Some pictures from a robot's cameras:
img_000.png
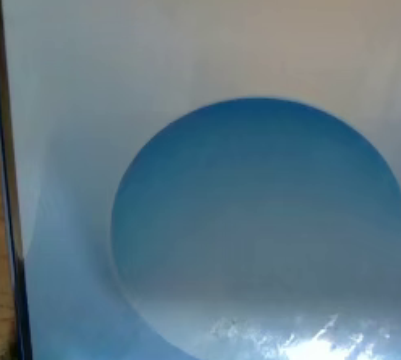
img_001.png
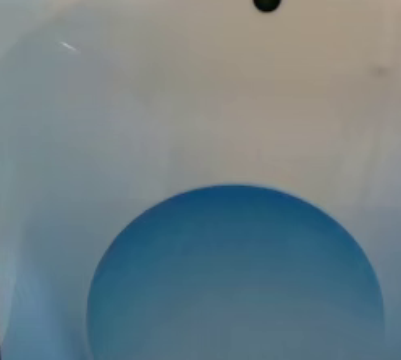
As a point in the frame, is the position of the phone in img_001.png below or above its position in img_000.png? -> below
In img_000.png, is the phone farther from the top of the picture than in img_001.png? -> no
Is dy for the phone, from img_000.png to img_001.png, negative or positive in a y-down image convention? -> positive
